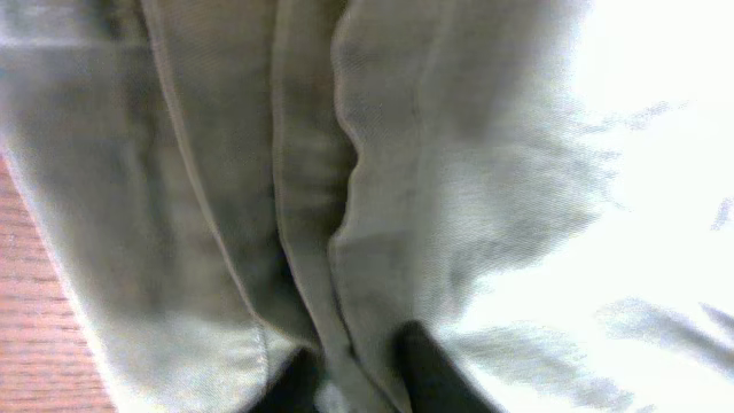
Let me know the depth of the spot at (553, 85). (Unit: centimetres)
Looks like 10.1cm.
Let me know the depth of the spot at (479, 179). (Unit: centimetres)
Looks like 10.5cm.
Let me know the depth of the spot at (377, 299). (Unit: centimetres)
Looks like 10.6cm.
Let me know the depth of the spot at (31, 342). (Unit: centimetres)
Looks like 9.7cm.
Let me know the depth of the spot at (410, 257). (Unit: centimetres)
Looks like 10.6cm.
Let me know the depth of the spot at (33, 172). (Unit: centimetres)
Looks like 8.2cm.
